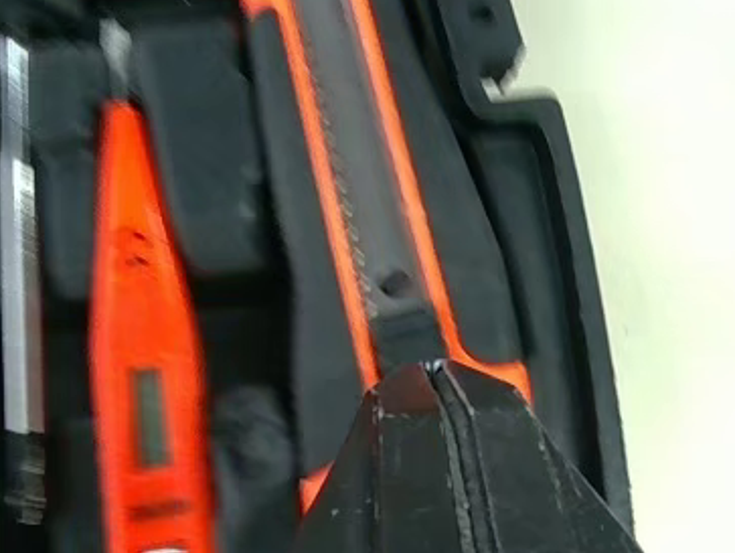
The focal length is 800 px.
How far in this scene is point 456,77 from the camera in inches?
6.13

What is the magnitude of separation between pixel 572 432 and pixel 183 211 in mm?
79

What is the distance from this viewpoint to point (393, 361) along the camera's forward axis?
13.3 centimetres

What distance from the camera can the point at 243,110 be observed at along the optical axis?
6.13 inches

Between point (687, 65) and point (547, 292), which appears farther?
point (687, 65)

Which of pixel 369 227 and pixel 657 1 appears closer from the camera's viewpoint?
pixel 369 227

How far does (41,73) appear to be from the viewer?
6.08 inches

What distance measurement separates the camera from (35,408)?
13.6 centimetres

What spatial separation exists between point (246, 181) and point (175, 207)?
1.4 centimetres

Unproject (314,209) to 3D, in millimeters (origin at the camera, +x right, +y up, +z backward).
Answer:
(-9, 12, -145)

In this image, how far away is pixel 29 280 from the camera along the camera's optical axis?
5.59 inches

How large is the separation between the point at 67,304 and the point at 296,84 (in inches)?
2.31

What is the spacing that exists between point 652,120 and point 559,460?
0.432ft

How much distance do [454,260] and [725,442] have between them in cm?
7.1

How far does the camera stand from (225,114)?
0.508 ft

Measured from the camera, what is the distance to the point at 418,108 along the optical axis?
0.500 ft

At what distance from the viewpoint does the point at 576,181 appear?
147 mm

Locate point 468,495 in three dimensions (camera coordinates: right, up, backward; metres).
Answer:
(0.009, -0.019, -0.067)

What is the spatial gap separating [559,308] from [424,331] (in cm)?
2.6

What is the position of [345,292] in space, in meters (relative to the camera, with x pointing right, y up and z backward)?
(-0.004, -0.003, -0.139)

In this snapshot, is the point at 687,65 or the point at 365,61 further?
the point at 687,65
